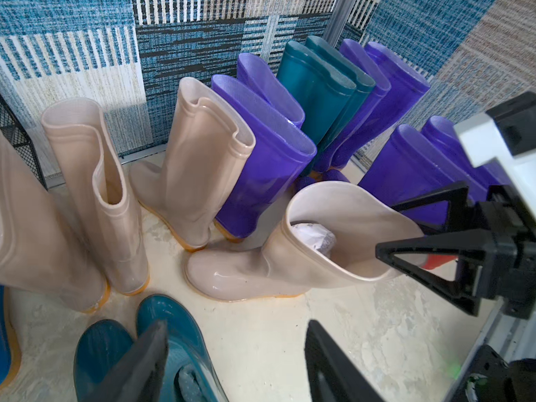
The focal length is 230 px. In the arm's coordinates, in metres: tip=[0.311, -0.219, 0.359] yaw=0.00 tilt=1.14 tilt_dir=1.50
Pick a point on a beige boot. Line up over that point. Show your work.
Beige boot: pixel (235, 277)
Where the gripper would land: (202, 377)
Offset right in the picture ~ 0.043 m
Offset up in the picture ~ 0.132 m
Picture right, in the arm's axes = (cos(yaw), sin(yaw)) = (cos(0.00), sin(0.00)) = (1.000, 0.000)
Picture up, in the arm's axes = (-sin(yaw), cos(yaw)) = (0.000, 1.000)
Move = offset right * picture right + offset up * picture up = 0.043 * (1.000, 0.000) + 0.132 * (0.000, 1.000) = (0.043, 0.132) m
Target = tip + move = (0.311, -0.219) + (0.043, 0.132) = (0.354, -0.087) m
Length of the move = sqrt(0.043**2 + 0.132**2) = 0.139 m
Already lined up (within 0.02 m)? 0.139 >= 0.02, so no
